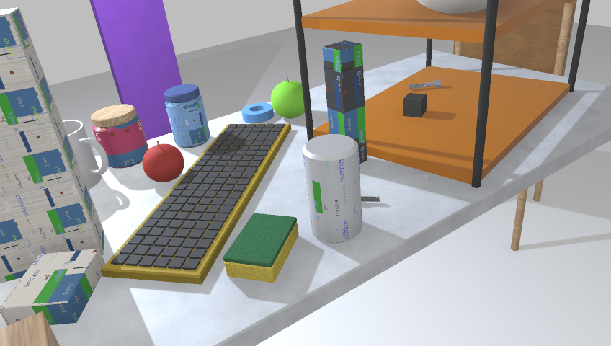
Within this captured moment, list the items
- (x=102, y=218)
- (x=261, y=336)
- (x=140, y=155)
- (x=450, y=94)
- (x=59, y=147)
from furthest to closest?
(x=450, y=94)
(x=140, y=155)
(x=102, y=218)
(x=59, y=147)
(x=261, y=336)

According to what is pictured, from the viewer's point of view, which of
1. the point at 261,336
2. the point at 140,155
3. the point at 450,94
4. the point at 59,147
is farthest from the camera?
the point at 450,94

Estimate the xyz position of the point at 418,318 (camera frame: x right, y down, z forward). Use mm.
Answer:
(369, 474, 1509)

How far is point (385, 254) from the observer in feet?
1.818

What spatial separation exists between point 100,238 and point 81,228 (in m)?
0.040

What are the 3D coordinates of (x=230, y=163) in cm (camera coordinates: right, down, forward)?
(-12.2, -1.6, 76.1)

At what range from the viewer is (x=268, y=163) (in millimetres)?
763

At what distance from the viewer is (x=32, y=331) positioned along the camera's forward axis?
16.69 inches

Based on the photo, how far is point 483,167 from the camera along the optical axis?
2.198ft

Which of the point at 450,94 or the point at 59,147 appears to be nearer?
the point at 59,147

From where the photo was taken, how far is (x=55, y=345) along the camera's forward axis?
0.446 metres

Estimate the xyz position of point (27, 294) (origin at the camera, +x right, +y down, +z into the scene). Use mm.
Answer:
(-300, 131, 502)

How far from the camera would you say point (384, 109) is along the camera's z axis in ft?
2.948

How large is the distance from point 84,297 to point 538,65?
5.849 feet

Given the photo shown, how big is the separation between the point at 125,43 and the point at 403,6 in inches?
67.38

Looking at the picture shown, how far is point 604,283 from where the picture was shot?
5.127 feet

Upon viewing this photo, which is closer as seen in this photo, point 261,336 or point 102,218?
point 261,336

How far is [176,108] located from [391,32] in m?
0.402

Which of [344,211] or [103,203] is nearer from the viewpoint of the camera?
[344,211]

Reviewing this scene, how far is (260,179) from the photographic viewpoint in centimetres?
72.5

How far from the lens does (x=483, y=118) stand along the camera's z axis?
60.3 cm

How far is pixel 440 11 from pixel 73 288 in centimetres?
59.4

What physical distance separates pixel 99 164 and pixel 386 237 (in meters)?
0.557
